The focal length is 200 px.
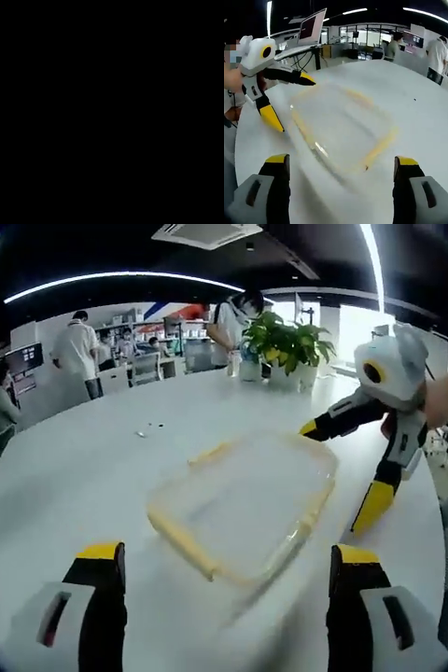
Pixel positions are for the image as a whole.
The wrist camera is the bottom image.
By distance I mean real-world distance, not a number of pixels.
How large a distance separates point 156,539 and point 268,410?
0.44m

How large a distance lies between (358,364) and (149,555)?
0.954 ft

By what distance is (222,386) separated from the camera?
31.09 inches

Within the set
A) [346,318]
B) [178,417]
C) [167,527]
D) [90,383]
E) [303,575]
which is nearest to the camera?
[167,527]

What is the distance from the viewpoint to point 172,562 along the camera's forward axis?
0.16m

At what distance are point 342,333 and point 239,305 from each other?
4.62m

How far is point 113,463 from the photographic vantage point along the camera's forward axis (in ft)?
1.02

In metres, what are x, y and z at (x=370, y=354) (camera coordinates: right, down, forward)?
(0.140, -0.093, 0.136)

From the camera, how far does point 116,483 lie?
0.26 metres

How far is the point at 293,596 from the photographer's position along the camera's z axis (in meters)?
0.13

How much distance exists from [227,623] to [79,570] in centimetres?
11.9

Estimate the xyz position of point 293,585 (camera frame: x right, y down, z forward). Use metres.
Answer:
(0.061, 0.121, 0.136)

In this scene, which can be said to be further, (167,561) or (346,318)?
(346,318)

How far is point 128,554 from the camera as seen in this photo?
0.541ft

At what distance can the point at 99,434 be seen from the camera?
420mm

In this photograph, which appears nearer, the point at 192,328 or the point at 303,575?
the point at 303,575

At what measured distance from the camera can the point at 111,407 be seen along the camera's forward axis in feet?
2.04
